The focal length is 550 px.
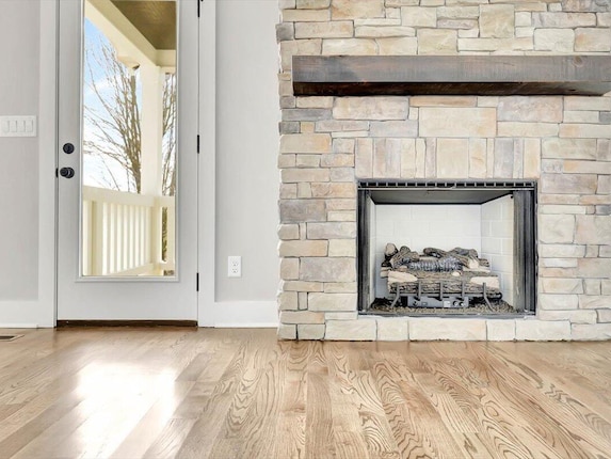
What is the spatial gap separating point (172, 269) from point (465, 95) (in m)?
1.79

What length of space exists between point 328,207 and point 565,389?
4.24 feet

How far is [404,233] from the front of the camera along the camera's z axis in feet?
9.95

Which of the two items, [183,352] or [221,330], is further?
[221,330]

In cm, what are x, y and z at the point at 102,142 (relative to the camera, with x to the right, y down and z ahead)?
(-113, -49, 307)

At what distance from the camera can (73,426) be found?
1.47 metres

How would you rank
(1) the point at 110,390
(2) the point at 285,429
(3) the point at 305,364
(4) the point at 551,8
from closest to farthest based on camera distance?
(2) the point at 285,429 → (1) the point at 110,390 → (3) the point at 305,364 → (4) the point at 551,8

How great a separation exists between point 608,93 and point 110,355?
102 inches

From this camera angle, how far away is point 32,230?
3071 mm

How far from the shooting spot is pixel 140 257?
306 cm

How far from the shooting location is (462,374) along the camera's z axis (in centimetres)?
201

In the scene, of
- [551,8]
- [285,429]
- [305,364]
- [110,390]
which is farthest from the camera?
[551,8]

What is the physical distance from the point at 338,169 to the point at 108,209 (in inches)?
52.5

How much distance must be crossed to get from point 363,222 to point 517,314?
2.89 ft

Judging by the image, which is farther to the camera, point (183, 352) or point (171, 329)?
point (171, 329)

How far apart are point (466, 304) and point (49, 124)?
8.09 ft

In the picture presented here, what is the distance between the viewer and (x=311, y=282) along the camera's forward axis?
2.66 meters

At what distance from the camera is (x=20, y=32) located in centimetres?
308

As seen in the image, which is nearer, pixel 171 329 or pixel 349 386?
pixel 349 386

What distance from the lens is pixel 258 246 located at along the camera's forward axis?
3.04 m

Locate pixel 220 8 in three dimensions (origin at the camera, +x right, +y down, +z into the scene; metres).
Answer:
(-0.47, -1.23, 3.05)

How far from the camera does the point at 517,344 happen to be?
2.57 meters

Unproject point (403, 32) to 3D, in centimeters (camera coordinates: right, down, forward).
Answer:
(47, -95, 264)
